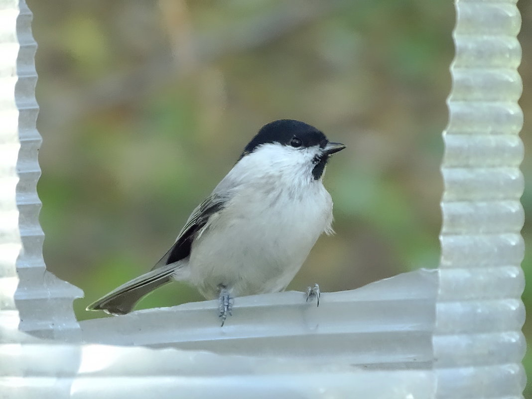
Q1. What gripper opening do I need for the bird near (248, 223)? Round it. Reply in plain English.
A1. Around 2 inches across.

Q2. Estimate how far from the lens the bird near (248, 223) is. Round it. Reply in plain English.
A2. That's 14 inches.

